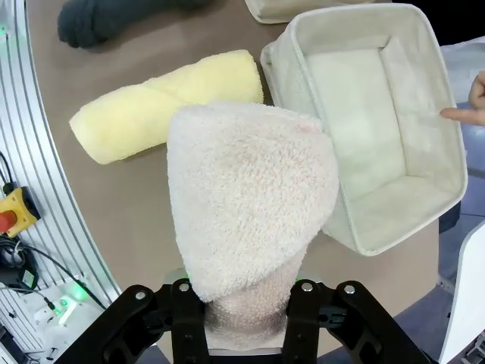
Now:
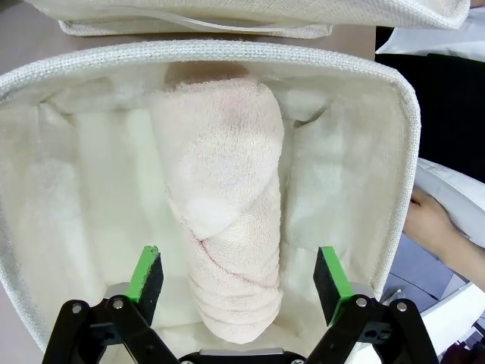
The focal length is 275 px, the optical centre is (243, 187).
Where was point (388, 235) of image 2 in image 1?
[443, 74]
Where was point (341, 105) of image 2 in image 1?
[396, 33]
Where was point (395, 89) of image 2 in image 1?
[414, 11]
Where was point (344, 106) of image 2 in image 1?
[397, 33]
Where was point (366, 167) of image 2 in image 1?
[419, 53]
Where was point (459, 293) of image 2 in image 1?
out of view
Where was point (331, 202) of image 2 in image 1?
[412, 81]
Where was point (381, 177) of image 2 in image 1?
[427, 52]
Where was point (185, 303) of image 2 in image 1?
[357, 176]
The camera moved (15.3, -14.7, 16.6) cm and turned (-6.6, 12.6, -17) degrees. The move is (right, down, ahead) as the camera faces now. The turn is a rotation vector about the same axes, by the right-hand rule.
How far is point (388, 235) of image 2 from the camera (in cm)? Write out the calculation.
Match in image 1: (443, 74)
Lens distortion: too large to triangulate
Estimated depth ≈ 16.9 cm
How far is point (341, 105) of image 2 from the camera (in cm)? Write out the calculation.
Match in image 1: (396, 33)
Lens distortion: too large to triangulate
Estimated depth ≈ 19.4 cm
